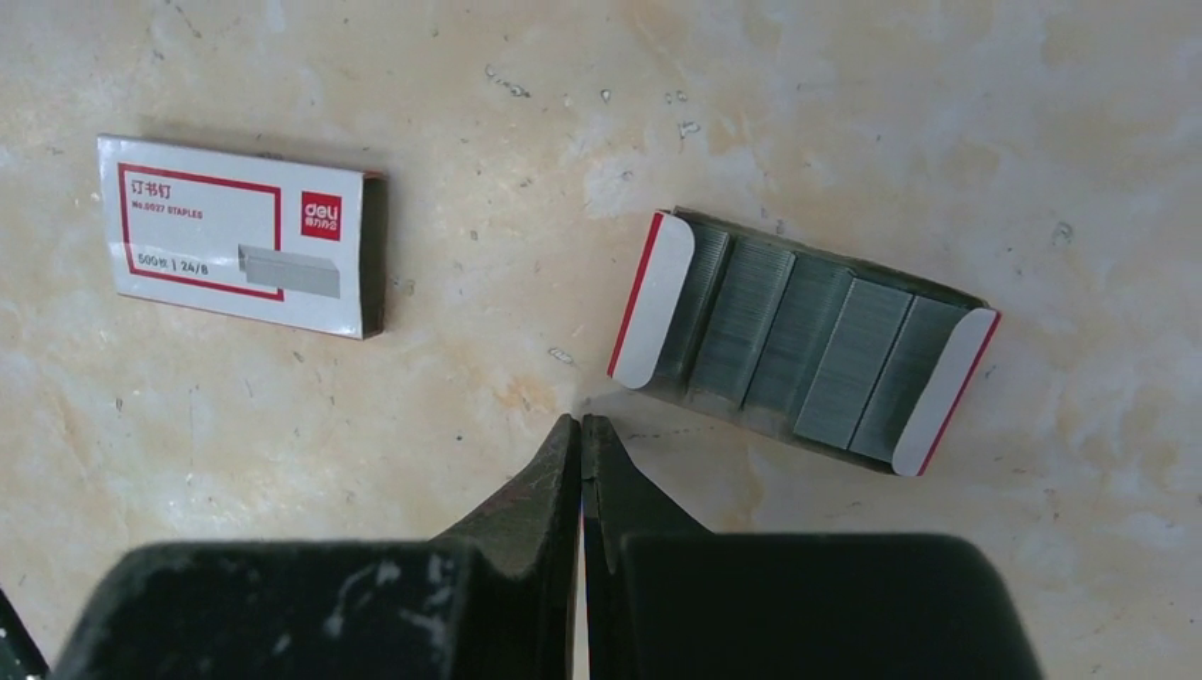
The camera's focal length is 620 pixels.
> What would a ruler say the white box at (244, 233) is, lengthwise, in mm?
68 mm.
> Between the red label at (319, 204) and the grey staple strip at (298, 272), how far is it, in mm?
17 mm.
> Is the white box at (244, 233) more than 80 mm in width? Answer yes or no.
No.
